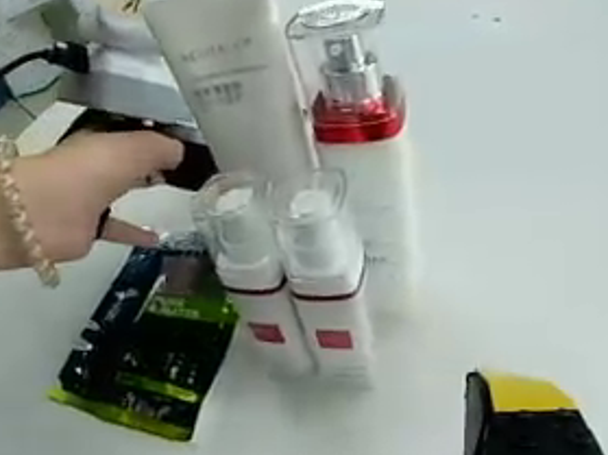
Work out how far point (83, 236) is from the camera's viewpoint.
Somewhere near 20.8 centimetres.

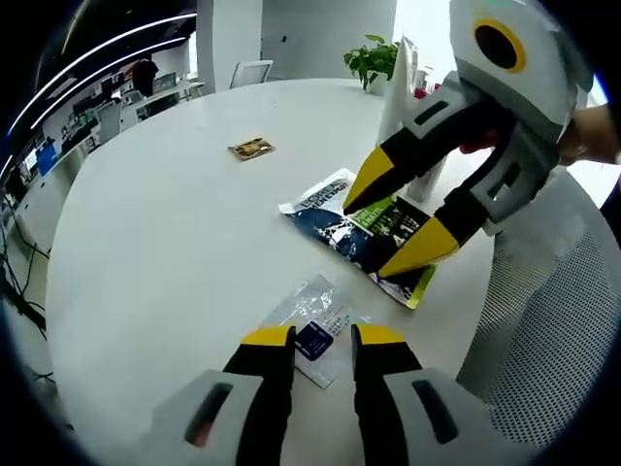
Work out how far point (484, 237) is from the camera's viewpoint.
Somewhere near 20.8 centimetres.

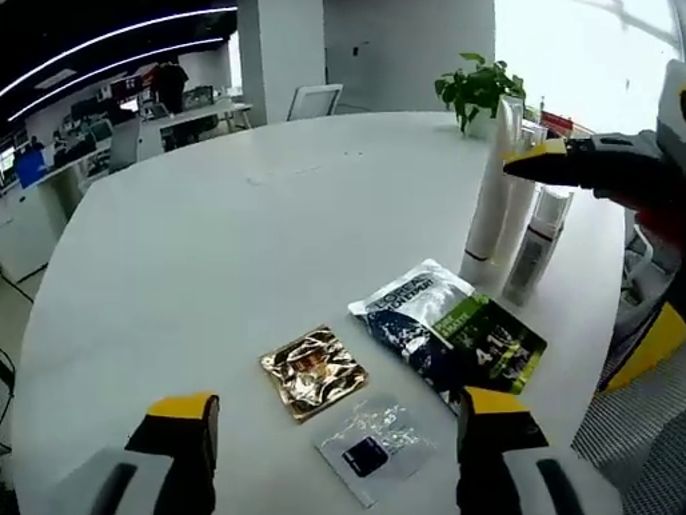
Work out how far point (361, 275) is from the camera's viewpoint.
Somewhere near 29.0 centimetres.

